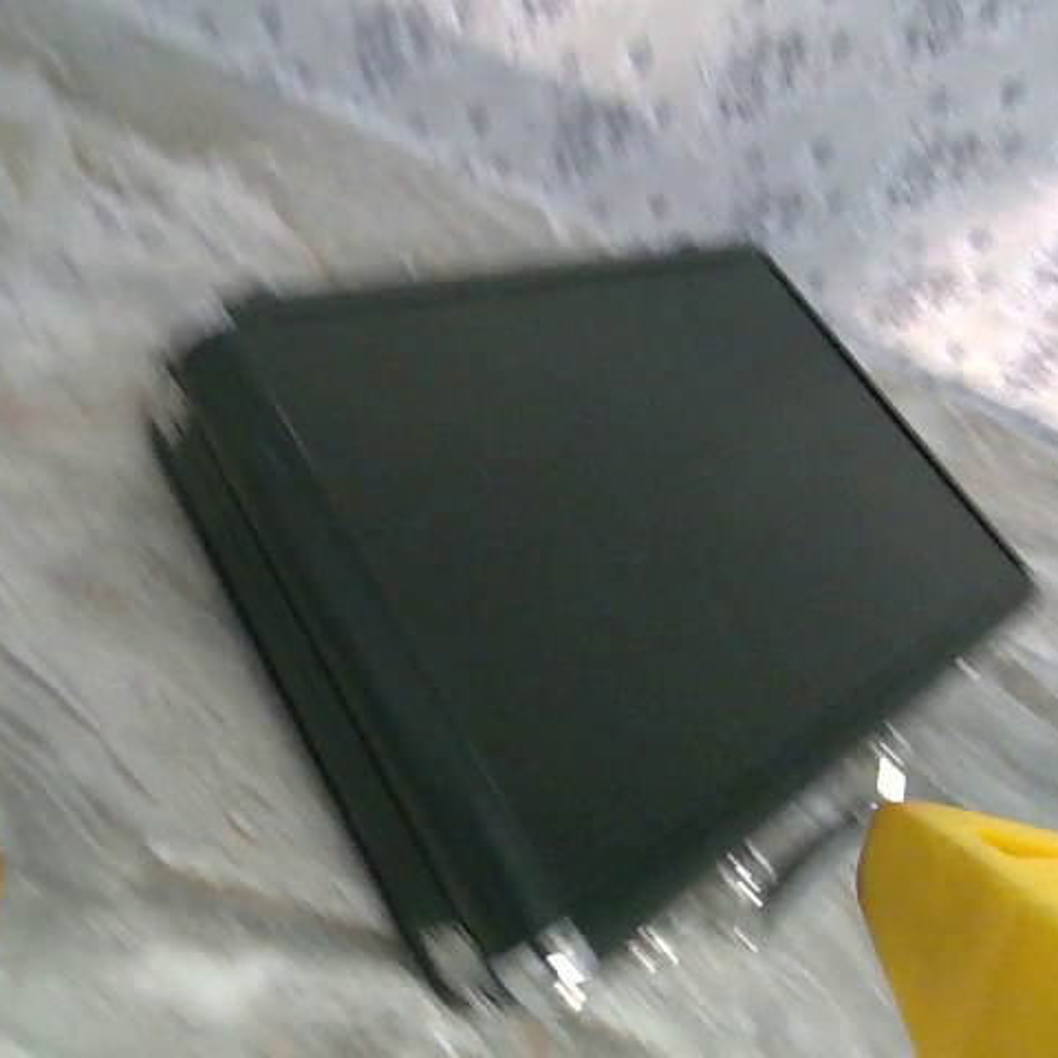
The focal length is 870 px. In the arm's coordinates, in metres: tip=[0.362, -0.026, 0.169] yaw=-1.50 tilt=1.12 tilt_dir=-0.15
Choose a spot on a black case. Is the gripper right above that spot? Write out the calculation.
Black case: pixel (598, 574)
Spot straight below the gripper: (158, 1016)
Offset right in the picture: about 0.095 m
Offset up in the picture: about 0.111 m
Picture right, in the arm's axes = (cos(yaw), sin(yaw)) = (cos(-1.50), sin(-1.50)) = (0.071, -0.997)
Picture up, in the arm's axes = (-sin(yaw), cos(yaw)) = (0.997, 0.071)
Move = offset right * picture right + offset up * picture up = 0.095 * (0.071, -0.997) + 0.111 * (0.997, 0.071) = (0.117, -0.087) m
Target = tip + move = (0.362, -0.026) + (0.117, -0.087) = (0.479, -0.113) m
Distance to move = sqrt(0.117^2 + (-0.087)^2) = 0.146 m
Lined up (within 0.02 m)? 0.146 >= 0.02, so no
